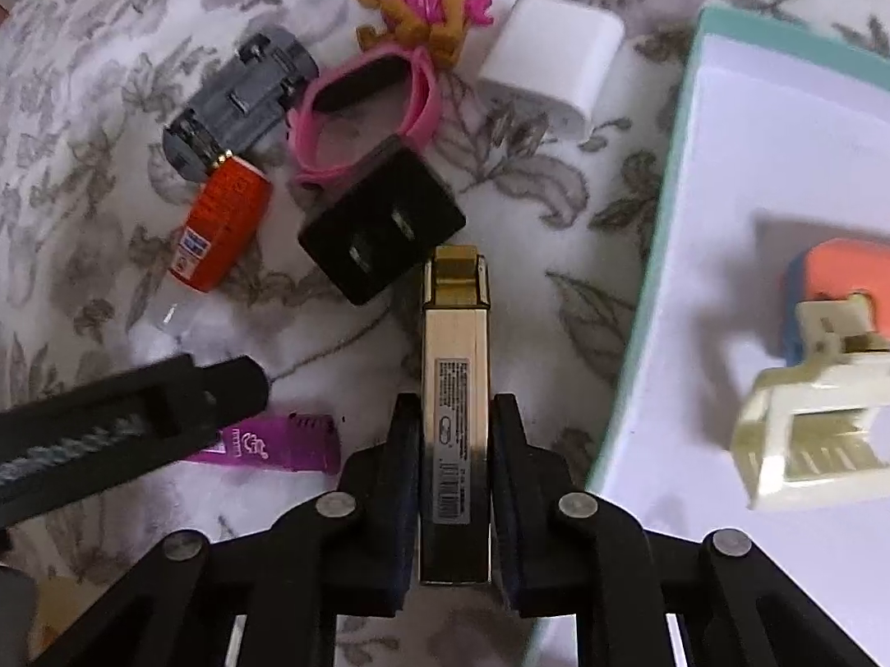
In this image, the depth of the white charger is roughly 15 cm.
As the crow flies, the white tray at x=802, y=140 to the smartwatch at x=387, y=66 is 16 cm.
Comparing the smartwatch at x=387, y=66 and the white tray, the smaller distance from the camera belongs to the white tray.
